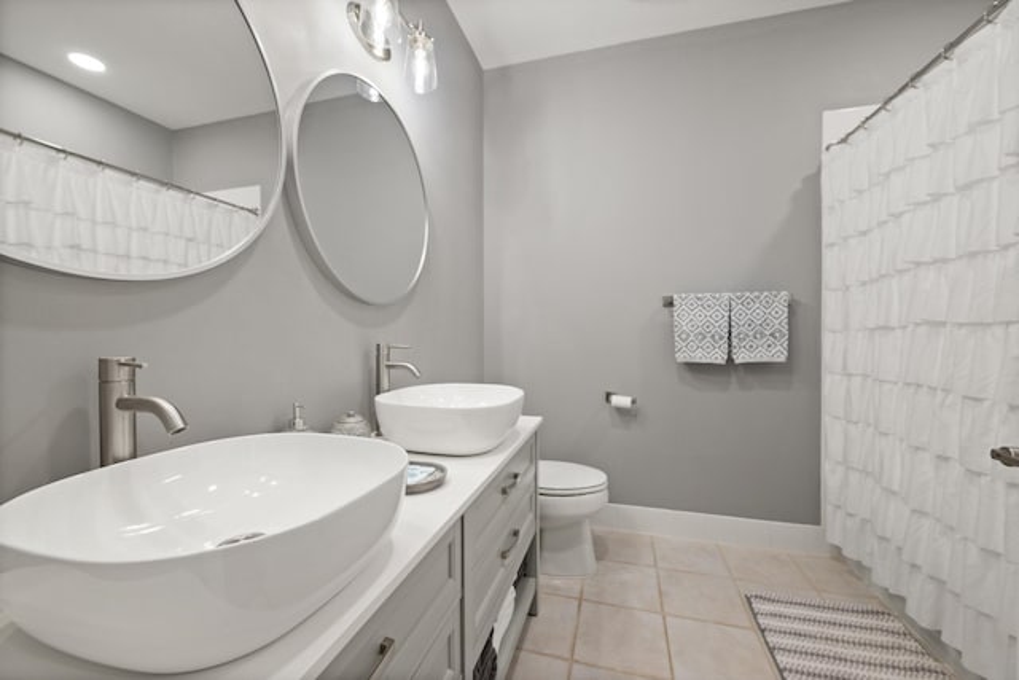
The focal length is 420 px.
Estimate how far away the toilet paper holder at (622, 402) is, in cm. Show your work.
Edge pixels: (605, 398), (636, 405)
Real span ~ 16.9 cm
Span in pixels = sqrt((636 - 605)**2 + (405 - 398)**2) = 32 px
Depth = focal length * real span / span in pixels = 420 * 16.9 / 32 = 221.8 cm
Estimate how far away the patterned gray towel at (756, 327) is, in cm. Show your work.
Edge pixels: (760, 291), (760, 363)
Real span ~ 34.3 cm
Span in pixels = 363 - 291 = 72 px
Depth = focal length * real span / span in pixels = 420 * 34.3 / 72 = 200.1 cm
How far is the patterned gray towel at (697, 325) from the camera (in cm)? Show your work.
Edge pixels: (700, 293), (700, 364)
Real span ~ 35.0 cm
Span in pixels = 364 - 293 = 71 px
Depth = focal length * real span / span in pixels = 420 * 35.0 / 71 = 207.0 cm
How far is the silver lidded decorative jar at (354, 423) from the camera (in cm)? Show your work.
Edge pixels: (332, 427), (372, 431)
Real span ~ 10.0 cm
Span in pixels = sqrt((372 - 332)**2 + (431 - 427)**2) = 40 px
Depth = focal length * real span / span in pixels = 420 * 10.0 / 40 = 105.0 cm
